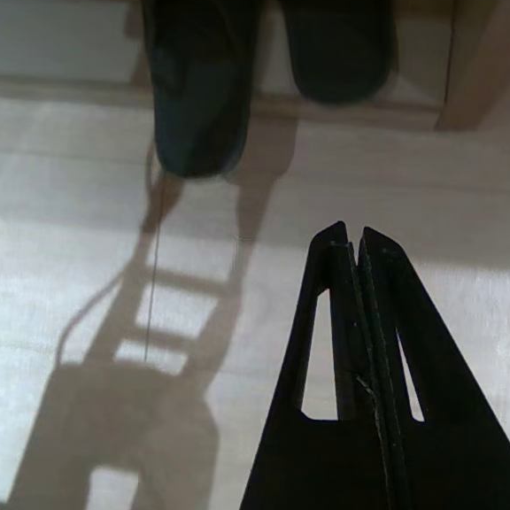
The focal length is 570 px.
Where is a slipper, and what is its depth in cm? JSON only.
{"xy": [196, 62], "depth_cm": 46.3}
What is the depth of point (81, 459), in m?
0.558
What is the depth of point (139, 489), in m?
0.552
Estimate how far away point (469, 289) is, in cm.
52.5
